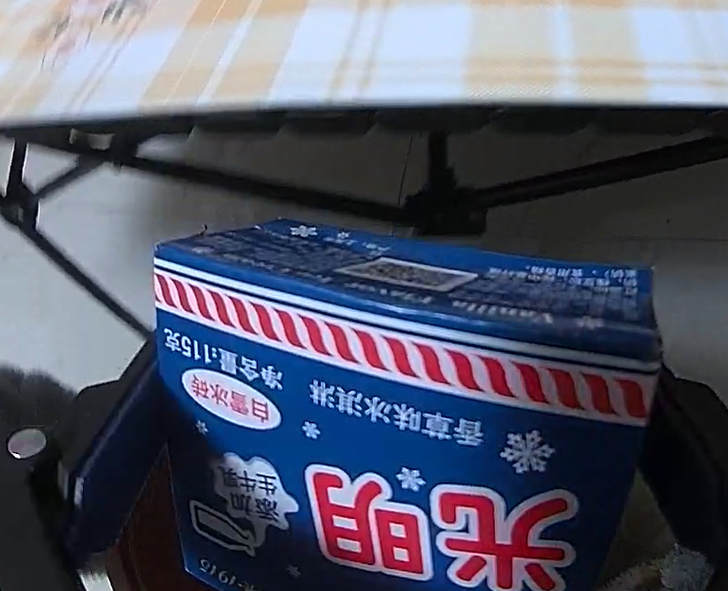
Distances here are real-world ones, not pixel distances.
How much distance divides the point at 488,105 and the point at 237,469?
10.5cm

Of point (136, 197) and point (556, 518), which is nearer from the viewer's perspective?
point (556, 518)

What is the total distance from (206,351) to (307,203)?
0.26 metres

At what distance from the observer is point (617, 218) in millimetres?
638

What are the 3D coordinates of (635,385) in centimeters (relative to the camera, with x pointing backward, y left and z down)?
(-6.4, -3.4, 1.3)

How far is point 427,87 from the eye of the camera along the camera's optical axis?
140 mm

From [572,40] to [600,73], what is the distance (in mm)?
15

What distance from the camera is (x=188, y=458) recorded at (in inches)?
3.93

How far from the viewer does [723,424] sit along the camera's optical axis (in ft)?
0.24

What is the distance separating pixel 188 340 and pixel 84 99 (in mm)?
135

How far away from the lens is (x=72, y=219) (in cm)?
85.4

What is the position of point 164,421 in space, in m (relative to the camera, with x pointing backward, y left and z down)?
(-0.100, 0.038, 0.025)

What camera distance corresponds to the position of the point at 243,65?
162mm

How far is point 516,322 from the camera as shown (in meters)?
0.07

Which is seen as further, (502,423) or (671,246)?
(671,246)

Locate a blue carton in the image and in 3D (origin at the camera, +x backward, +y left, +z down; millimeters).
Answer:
(403, 460), at (-79, -5, 25)

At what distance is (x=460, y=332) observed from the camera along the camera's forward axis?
0.234 ft

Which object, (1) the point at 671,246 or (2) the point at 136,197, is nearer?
(1) the point at 671,246
